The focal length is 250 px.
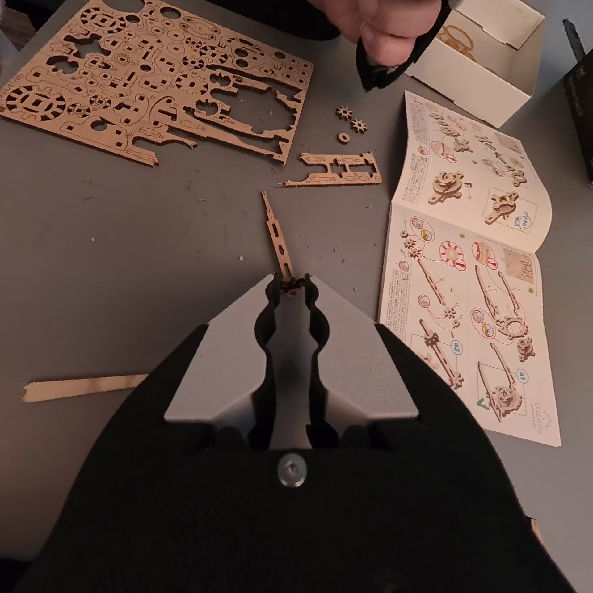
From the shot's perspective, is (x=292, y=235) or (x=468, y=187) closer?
(x=292, y=235)

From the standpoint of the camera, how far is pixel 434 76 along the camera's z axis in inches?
10.11

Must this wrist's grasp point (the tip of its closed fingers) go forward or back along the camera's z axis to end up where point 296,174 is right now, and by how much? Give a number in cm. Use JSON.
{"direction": "forward", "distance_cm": 3.9}

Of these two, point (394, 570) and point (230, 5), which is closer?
point (394, 570)

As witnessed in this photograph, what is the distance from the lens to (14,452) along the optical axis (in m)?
0.11

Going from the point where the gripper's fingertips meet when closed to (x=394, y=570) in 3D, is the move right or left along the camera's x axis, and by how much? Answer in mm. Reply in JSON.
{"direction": "right", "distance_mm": 17}

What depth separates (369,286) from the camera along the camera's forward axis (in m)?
0.18

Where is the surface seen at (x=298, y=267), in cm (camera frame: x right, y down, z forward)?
(0.1, -1.9, 16.9)

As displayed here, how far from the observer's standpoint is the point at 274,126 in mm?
202

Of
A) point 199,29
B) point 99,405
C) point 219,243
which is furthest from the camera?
point 199,29

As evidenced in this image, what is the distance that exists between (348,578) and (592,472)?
247mm

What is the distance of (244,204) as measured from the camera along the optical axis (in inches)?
6.87

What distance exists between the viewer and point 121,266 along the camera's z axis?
14.4 centimetres

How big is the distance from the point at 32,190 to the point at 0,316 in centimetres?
7.6

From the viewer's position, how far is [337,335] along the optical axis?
89 millimetres

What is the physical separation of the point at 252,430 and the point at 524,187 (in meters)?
0.30

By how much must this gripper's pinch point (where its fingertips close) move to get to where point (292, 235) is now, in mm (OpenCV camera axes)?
(-1, -30, 22)

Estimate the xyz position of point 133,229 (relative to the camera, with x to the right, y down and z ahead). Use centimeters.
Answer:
(-10.0, -4.1, 15.2)

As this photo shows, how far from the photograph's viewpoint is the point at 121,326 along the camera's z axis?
13.5 cm

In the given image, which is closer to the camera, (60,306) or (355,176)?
(60,306)

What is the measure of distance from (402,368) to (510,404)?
158mm

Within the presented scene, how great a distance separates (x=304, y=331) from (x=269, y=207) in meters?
0.09

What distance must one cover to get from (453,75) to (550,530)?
14.85 inches

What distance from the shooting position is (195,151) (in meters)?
0.18

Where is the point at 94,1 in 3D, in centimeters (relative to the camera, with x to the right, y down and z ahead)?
(-15.9, -23.2, 19.6)

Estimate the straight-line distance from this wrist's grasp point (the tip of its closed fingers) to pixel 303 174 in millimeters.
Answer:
92

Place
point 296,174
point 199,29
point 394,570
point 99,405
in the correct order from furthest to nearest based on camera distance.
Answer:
point 199,29
point 296,174
point 99,405
point 394,570
